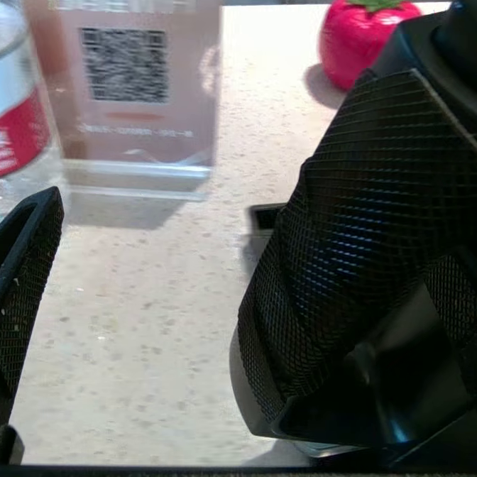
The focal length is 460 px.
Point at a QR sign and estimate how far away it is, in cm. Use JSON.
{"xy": [125, 53], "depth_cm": 25.0}
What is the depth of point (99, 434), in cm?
20.4
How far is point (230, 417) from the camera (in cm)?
21.0
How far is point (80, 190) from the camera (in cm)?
30.0
